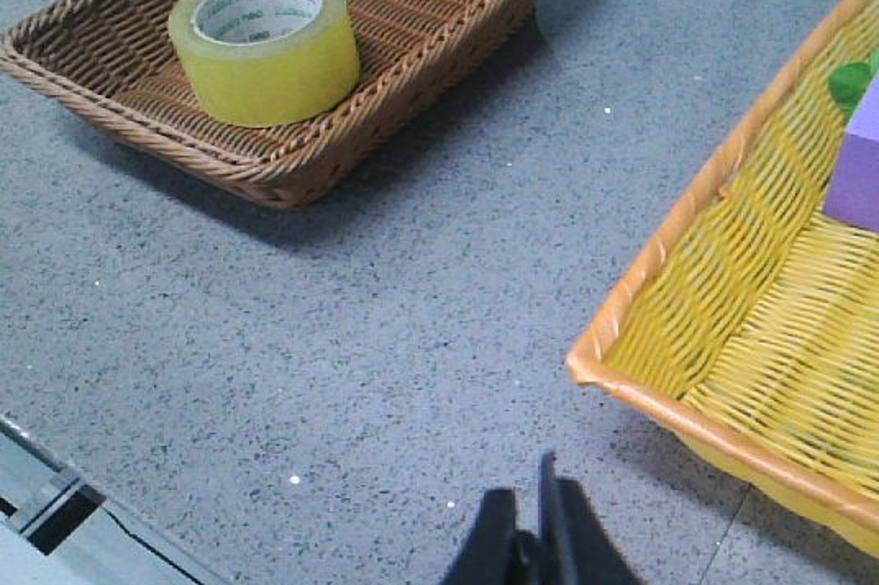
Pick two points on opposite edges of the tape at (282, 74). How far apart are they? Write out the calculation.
True size ~ 10.5 cm
Edges: (183, 65), (352, 26)
Size in the image = sqrt((352 - 183)**2 + (65 - 26)**2) = 173 px
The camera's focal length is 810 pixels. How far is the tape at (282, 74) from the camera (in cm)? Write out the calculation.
Depth = focal length * true size / size in the image = 810 * 10.5 / 173 = 49.2 cm
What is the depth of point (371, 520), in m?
0.355
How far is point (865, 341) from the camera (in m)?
0.398
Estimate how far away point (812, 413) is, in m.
0.370
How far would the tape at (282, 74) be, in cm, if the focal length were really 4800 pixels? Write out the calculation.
Depth = focal length * true size / size in the image = 4800 * 10.5 / 173 = 291.3 cm
